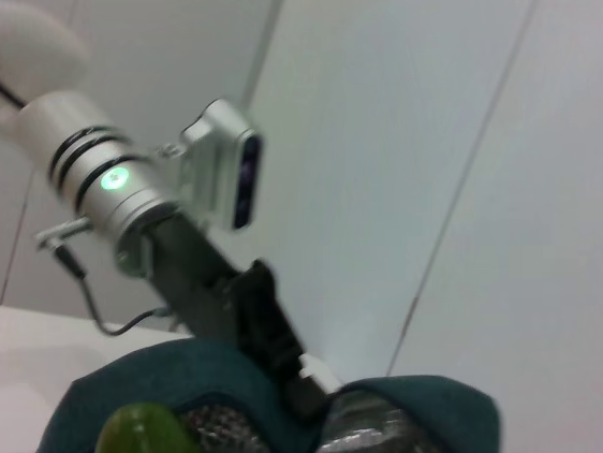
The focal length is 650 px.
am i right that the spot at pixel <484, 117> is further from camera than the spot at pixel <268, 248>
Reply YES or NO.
NO
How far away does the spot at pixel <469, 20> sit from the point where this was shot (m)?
0.639 m
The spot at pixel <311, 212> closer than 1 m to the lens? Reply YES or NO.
YES
